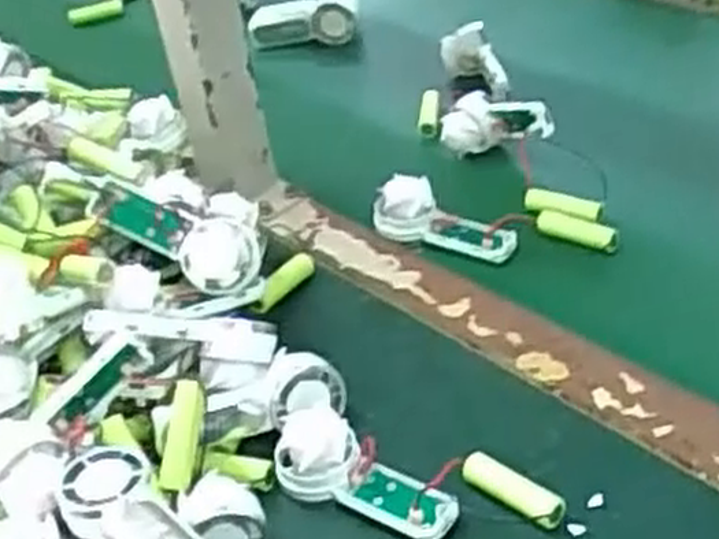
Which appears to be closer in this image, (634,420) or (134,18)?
(634,420)

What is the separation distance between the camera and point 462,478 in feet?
1.70

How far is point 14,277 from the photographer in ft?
1.85

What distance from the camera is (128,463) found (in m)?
0.51

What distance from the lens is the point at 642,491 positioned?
0.51 m

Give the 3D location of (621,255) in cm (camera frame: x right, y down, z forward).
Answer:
(15.8, -0.9, 65.7)

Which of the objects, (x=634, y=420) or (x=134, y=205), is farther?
(x=134, y=205)

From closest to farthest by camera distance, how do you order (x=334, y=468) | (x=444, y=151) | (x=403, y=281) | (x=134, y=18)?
(x=334, y=468), (x=403, y=281), (x=444, y=151), (x=134, y=18)

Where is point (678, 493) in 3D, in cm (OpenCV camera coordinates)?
(14.8, 10.4, 50.5)

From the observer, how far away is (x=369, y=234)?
0.72 m

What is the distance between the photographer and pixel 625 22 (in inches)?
35.34

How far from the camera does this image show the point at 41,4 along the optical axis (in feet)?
4.36

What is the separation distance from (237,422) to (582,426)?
17.3cm

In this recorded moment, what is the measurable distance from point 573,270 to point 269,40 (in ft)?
1.58

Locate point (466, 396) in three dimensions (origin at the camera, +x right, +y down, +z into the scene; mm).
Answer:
(55, 65, 568)

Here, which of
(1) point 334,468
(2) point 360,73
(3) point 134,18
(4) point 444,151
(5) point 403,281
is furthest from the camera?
(3) point 134,18

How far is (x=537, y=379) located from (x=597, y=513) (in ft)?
0.32

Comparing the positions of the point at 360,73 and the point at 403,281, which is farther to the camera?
the point at 360,73

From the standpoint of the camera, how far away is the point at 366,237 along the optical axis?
0.71 meters

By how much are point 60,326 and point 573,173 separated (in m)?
0.32

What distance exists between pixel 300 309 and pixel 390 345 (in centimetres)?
7.5

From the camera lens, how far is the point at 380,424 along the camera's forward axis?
1.889ft
